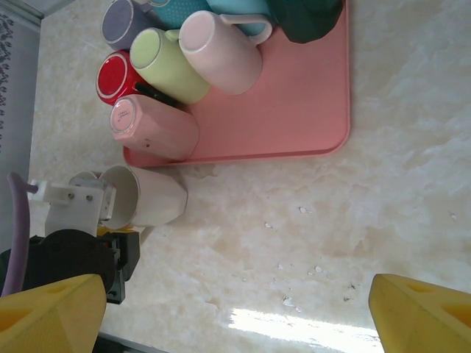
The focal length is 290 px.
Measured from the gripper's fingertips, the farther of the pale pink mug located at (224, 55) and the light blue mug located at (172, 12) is the light blue mug.
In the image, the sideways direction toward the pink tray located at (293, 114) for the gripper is right.
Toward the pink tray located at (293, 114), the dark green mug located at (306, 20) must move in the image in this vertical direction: down.
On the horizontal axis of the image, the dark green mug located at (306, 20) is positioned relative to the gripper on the right.
